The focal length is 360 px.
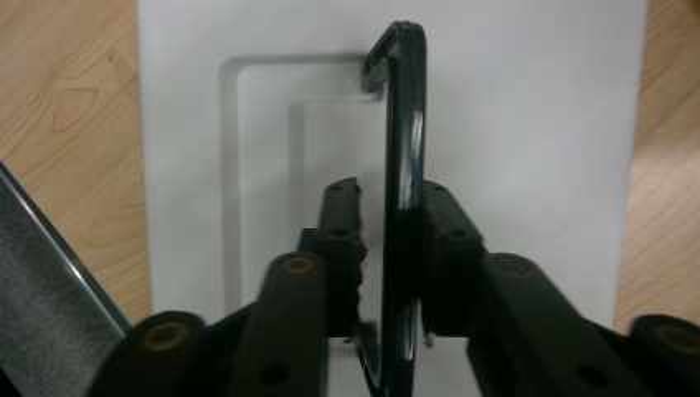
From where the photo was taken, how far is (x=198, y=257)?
14.1 cm

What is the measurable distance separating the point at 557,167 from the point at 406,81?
0.074 m

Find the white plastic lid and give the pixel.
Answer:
[537, 124]

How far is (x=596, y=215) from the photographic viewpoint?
4.90 inches

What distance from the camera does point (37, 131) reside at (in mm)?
171

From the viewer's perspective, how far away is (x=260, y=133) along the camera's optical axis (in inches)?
5.34

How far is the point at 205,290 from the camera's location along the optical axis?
0.466 feet

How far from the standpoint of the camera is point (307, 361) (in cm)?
5.2

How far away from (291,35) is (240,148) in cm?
4.5

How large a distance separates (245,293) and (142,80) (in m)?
0.091

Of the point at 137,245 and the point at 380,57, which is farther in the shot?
the point at 137,245

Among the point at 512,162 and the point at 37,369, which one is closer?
the point at 512,162

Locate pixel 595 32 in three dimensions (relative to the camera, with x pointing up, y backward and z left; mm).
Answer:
(54, -116, -80)

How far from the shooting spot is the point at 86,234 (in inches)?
6.87

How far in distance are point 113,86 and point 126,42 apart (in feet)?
0.069

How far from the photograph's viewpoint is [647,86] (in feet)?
0.444

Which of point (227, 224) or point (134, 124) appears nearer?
point (227, 224)

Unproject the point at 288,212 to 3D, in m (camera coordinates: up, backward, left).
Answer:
(-0.005, -0.138, 0.024)
